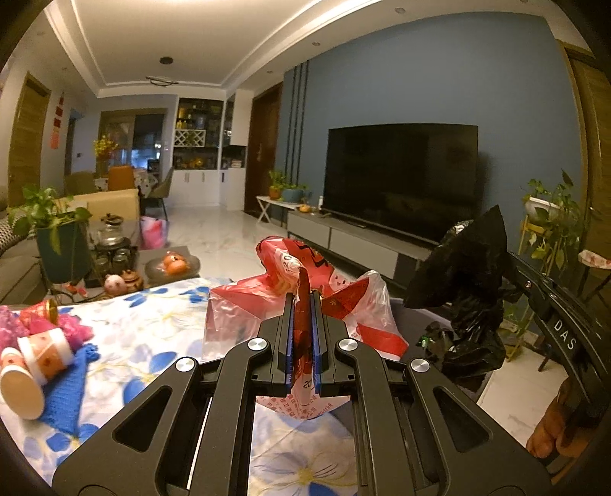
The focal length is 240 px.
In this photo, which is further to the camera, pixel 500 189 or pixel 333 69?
pixel 333 69

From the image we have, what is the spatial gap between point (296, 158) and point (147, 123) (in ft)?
11.219

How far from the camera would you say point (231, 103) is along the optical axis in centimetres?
398.5

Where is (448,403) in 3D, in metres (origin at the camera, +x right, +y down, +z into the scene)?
(0.045, 0.050, 0.049)

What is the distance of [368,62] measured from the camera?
1756mm

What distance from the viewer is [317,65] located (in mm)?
2365

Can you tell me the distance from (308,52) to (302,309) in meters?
3.332

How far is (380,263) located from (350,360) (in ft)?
5.076

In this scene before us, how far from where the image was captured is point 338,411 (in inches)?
8.13

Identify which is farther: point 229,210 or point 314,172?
point 229,210

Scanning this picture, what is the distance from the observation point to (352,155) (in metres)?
1.955

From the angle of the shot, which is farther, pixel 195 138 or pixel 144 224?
pixel 195 138

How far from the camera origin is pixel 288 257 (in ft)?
0.436

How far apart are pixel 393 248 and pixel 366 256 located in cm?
22.9

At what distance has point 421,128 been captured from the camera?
1368mm

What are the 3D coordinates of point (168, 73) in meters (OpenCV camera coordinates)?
(-2.455, -3.057, 2.844)

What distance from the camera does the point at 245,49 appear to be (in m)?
2.478

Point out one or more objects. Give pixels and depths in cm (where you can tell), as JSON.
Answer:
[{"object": "flowered tablecloth", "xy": [153, 324], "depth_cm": 27.9}, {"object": "low tea table", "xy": [152, 253]}, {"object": "potted plant", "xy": [57, 244]}, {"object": "blue knitted cloth", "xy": [73, 385]}]
